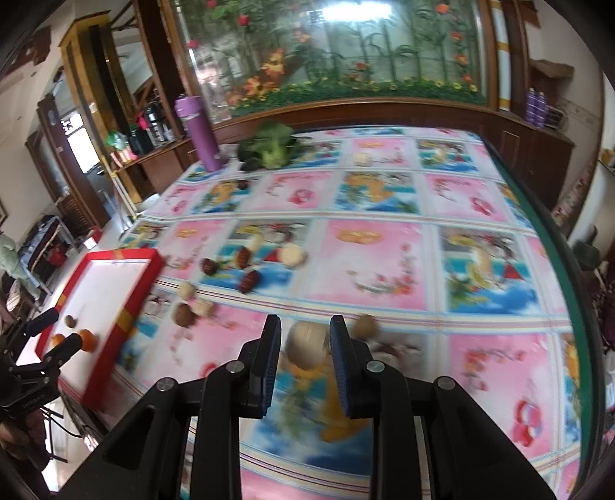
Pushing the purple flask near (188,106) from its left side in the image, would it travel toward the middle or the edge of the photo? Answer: the middle
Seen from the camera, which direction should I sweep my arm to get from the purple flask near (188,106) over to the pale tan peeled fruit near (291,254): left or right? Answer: right
